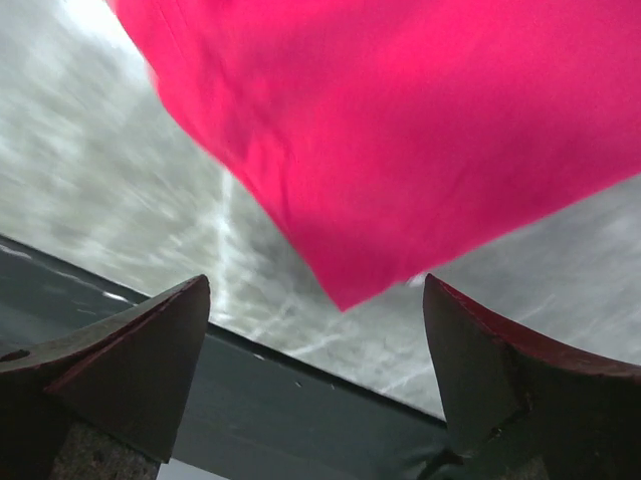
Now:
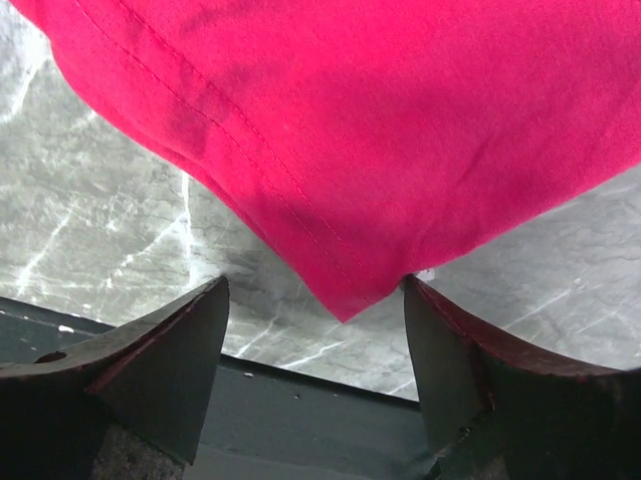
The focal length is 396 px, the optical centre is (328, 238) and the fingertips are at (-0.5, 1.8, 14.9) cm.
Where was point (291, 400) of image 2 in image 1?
[294, 387]
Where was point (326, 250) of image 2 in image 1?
[333, 249]
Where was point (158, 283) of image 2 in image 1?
[193, 263]
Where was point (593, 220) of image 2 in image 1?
[559, 244]
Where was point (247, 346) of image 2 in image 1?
[260, 330]
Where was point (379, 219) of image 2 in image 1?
[378, 226]
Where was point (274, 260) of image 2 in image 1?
[292, 255]
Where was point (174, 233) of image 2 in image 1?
[214, 223]
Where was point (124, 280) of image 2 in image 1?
[167, 258]
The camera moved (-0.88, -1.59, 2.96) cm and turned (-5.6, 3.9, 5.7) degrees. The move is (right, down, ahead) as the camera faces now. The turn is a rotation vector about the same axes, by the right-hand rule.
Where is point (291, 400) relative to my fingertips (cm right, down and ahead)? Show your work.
In image 1: (294, 387)
Lens distortion: small
With the camera's turn undone = (294, 387) rotated by (5.6, -3.9, -5.7) degrees = (281, 349)
Disparity in y = 349 - 400 = -51 px
Pixels from centre = 349 - 238 = 111 px
Depth = (focal length · move down - pixels from centre · move ahead) / disparity = (396 · (-1.59) - 111 · 2.96) / (-51) = (-629.64 - 328.56) / (-51) = -958.2 / (-51) = 18.8 cm
Right of the camera = (x - centre x) · depth / focal length = (291 - 328) · 18.8 / 396 = -1.8 cm
Down from the camera = (y - centre y) · depth / focal length = (400 - 238) · 18.8 / 396 = 7.7 cm
From the fingertips = (right, down, depth) - fingertips = (-1.8, 7.7, 18.8) - (-0.5, 1.8, 14.9) = (-1.3, 5.9, 3.9) cm
Between the fingers? no
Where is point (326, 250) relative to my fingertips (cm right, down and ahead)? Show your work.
In image 1: (333, 249)
Lens distortion: small
With the camera's turn undone = (333, 249) rotated by (5.6, -3.9, -5.7) degrees = (305, 211)
Disparity in y = 211 - 250 = -39 px
Pixels from centre = 211 - 238 = -27 px
Depth = (focal length · move down - pixels from centre · move ahead) / disparity = (396 · (-1.59) - (-27) · 2.96) / (-39) = (-629.64 - (-79.92)) / (-39) = -549.72 / (-39) = 14.1 cm
Right of the camera = (x - centre x) · depth / focal length = (326 - 328) · 14.1 / 396 = -0.1 cm
Down from the camera = (y - centre y) · depth / focal length = (250 - 238) · 14.1 / 396 = 0.4 cm
From the fingertips = (right, down, depth) - fingertips = (-0.1, 0.4, 14.1) - (-0.5, 1.8, 14.9) = (0.4, -1.4, -0.8) cm
Between the fingers? maybe
